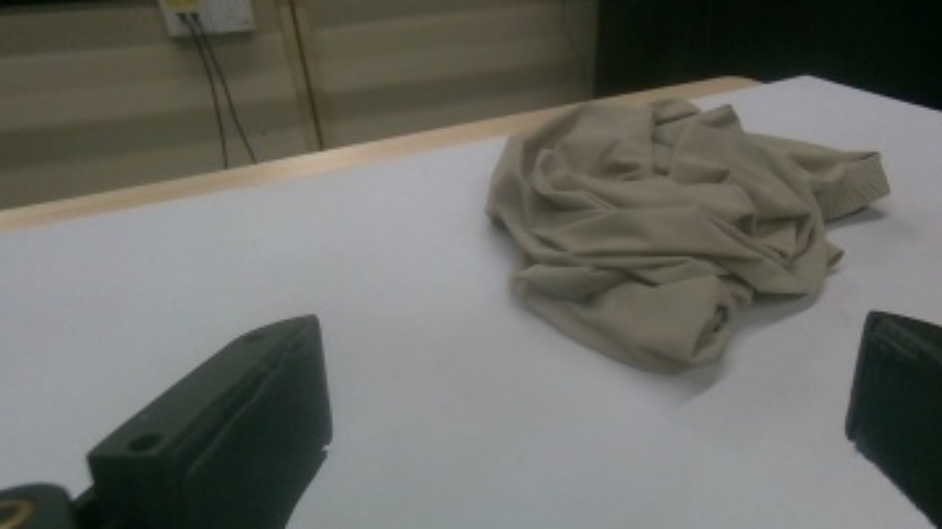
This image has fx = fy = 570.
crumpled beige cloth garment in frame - yes
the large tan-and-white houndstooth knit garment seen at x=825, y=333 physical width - not in view
